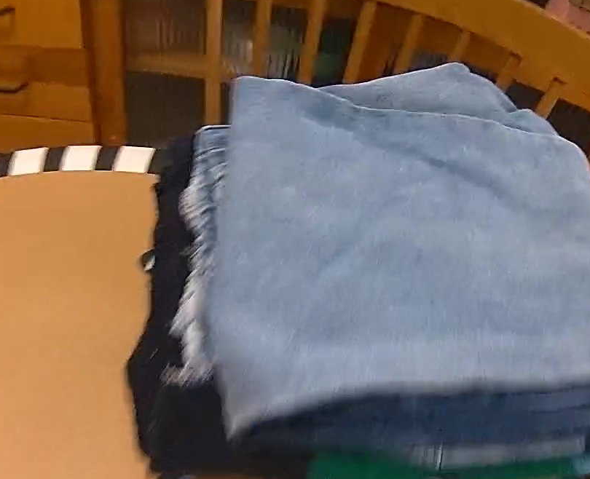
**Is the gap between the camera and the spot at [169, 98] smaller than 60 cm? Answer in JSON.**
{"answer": false}

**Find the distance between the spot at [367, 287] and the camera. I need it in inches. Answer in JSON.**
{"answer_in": 8.3}

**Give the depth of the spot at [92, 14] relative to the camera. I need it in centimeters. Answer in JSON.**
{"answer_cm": 68.2}

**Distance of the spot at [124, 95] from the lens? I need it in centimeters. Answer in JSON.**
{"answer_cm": 78.2}

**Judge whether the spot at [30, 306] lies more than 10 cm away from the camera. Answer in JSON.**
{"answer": true}

